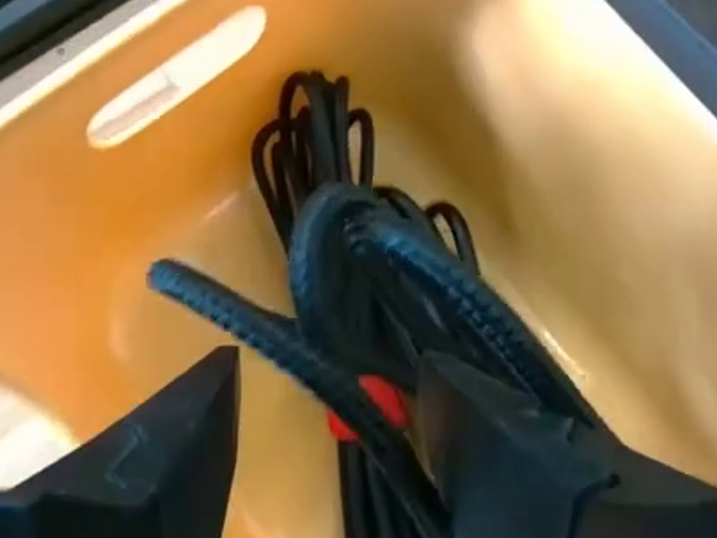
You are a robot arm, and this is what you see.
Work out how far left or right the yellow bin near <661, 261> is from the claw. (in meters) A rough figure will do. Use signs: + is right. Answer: 0.09
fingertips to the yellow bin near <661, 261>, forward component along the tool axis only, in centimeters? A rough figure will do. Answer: 4
